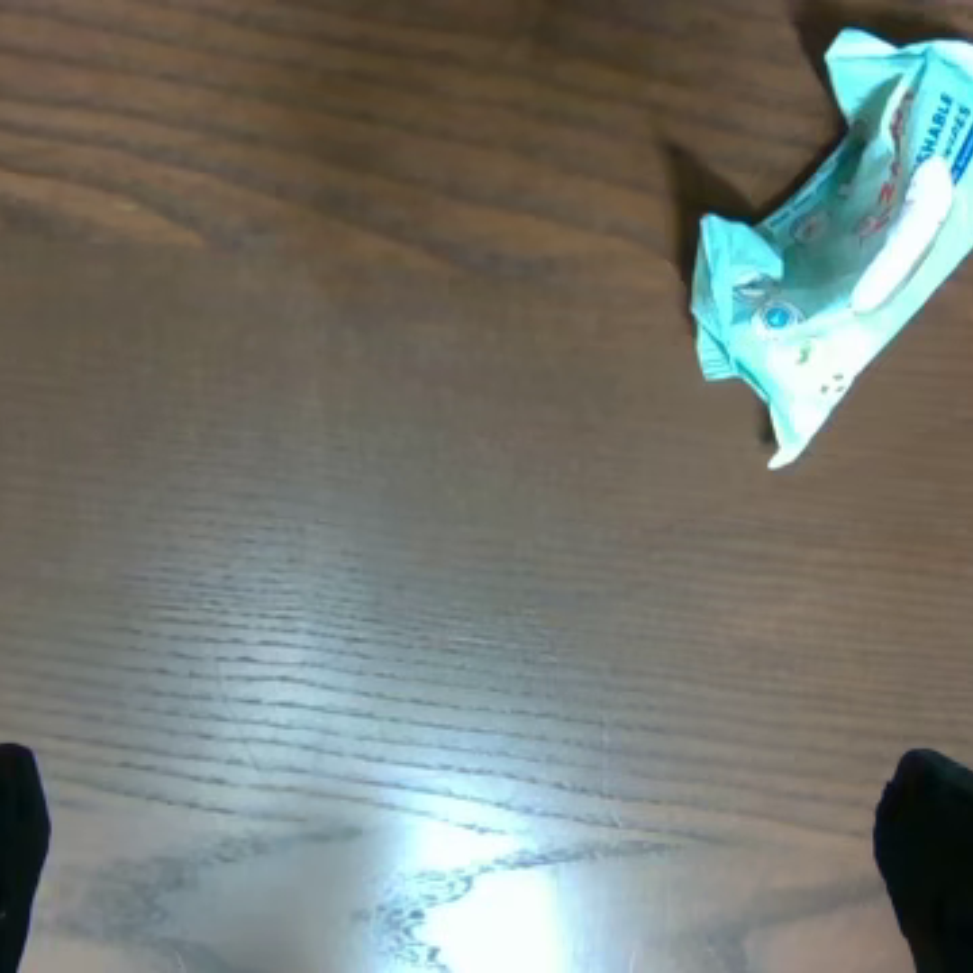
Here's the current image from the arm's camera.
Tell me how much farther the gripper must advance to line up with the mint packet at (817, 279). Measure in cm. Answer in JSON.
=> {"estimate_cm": 16.8}
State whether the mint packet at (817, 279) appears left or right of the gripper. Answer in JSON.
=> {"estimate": "right"}
